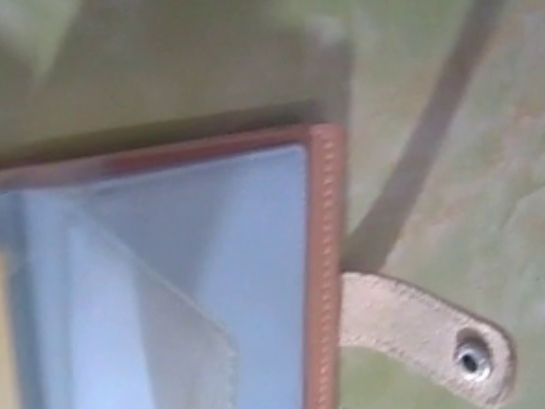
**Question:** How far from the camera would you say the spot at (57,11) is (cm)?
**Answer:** Looks like 12.6 cm.

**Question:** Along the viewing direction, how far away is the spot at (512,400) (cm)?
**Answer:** It's 27.2 cm away.

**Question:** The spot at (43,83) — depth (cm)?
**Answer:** Estimated at 12.8 cm.

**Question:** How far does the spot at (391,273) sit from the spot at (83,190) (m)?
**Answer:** roughly 0.105 m

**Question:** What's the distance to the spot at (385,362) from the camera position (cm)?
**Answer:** The spot at (385,362) sits about 21.3 cm away.

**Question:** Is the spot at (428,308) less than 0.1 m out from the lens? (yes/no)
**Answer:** no

